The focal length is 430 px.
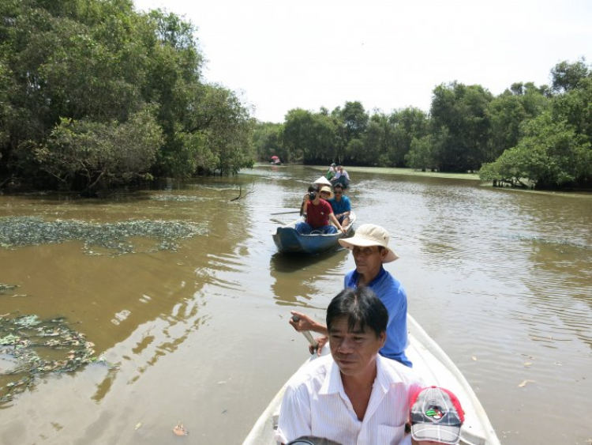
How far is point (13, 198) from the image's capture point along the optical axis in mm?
15570

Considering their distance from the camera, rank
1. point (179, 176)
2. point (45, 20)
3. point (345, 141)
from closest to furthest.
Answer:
point (45, 20) < point (179, 176) < point (345, 141)

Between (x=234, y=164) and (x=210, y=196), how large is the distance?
9.65m

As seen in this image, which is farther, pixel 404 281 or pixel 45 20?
pixel 45 20

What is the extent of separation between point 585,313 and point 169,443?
564cm

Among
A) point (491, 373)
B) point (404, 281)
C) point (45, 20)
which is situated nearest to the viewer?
point (491, 373)

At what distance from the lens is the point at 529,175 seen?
2783cm

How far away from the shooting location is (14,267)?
6.90 metres

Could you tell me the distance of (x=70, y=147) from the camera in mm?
14352

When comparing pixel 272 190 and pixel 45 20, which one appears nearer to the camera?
pixel 45 20

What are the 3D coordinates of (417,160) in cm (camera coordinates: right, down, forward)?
(1538, -786, 5422)

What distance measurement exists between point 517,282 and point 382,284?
18.4 feet

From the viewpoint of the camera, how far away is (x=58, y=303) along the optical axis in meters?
5.48

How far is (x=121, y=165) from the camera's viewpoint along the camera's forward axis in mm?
16578

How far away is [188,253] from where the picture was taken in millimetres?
8453

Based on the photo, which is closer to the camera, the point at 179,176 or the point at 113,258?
the point at 113,258

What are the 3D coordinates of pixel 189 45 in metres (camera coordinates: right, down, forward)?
(-6.19, -10.23, 24.89)

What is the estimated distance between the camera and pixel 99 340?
14.9 feet

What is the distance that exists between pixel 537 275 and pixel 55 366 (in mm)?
7585

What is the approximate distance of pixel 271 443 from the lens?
2459mm

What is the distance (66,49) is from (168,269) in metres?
11.8

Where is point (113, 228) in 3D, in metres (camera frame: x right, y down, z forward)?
(-4.40, 0.15, 10.35)

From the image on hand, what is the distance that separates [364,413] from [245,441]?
2.84 ft
